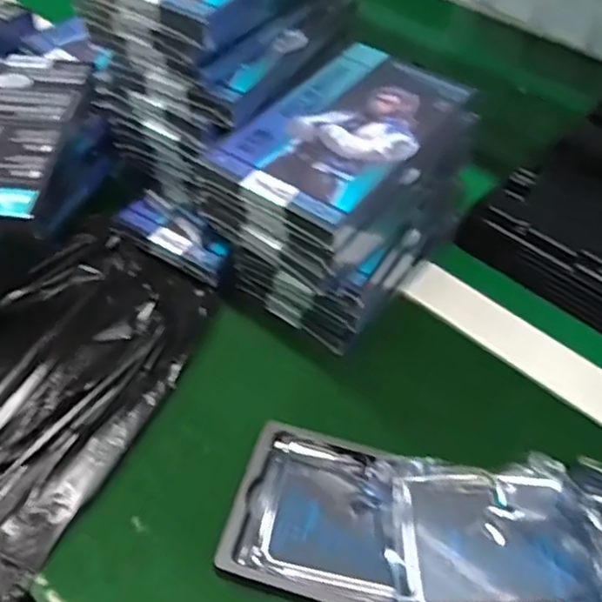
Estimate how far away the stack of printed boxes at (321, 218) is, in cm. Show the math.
Edge pixels: (467, 86), (266, 309)
Real size ≈ 20.4 cm
Size in pixels = √((467 - 266)² + (309 - 86)²) = 300 px
Focal length ≈ 640 px
Distance = focal length · real size / size in pixels = 640 · 20.4 / 300 = 43.5 cm
